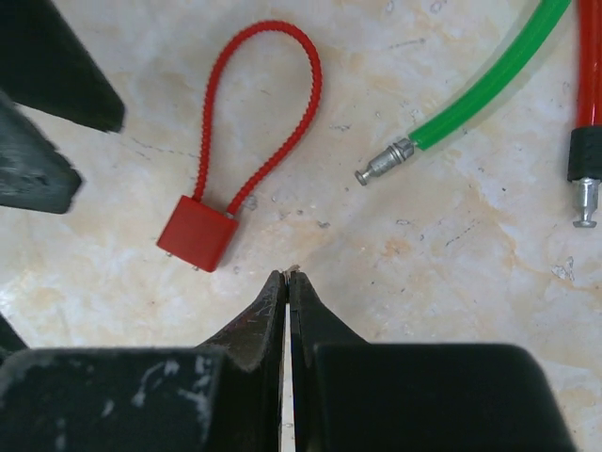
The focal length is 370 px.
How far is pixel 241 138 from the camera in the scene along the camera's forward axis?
0.207 metres

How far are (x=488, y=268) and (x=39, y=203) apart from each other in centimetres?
19.8

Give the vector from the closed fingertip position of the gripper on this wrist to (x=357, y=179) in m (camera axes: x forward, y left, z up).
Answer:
(0.047, -0.034, 0.047)

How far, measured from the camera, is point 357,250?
20.3 centimetres

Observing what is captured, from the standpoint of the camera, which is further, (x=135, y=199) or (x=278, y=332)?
(x=135, y=199)

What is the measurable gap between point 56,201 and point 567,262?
22.7 centimetres

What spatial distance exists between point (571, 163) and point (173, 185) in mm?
211

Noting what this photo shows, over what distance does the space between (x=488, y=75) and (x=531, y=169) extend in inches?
2.12

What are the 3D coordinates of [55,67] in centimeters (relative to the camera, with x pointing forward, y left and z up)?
(13.7, 9.2, 6.1)

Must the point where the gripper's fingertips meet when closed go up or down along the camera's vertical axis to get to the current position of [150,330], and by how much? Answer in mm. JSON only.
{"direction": "down", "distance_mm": 40}

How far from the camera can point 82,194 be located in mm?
219

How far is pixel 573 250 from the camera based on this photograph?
191mm

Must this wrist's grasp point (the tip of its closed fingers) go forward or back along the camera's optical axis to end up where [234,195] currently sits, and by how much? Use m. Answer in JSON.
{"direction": "forward", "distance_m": 0.060}

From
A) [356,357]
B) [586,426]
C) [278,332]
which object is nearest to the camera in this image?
[356,357]

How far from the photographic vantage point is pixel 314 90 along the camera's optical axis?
193 mm

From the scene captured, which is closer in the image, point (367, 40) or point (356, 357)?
point (356, 357)

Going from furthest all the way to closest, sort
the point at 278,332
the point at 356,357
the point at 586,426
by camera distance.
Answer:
1. the point at 586,426
2. the point at 278,332
3. the point at 356,357

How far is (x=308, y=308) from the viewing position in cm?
10.2

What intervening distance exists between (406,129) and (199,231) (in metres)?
0.122

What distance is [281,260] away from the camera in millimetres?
208

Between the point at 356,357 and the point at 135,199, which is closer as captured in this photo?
the point at 356,357

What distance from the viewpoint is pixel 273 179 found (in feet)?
0.676

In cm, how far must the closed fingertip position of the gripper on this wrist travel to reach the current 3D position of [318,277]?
5.9

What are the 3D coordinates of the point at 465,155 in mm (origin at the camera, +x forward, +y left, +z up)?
(195, -87, 39)

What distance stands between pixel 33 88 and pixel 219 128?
8.9 cm

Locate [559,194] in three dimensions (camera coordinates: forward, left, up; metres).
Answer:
(0.191, -0.135, 0.018)

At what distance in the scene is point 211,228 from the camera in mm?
192
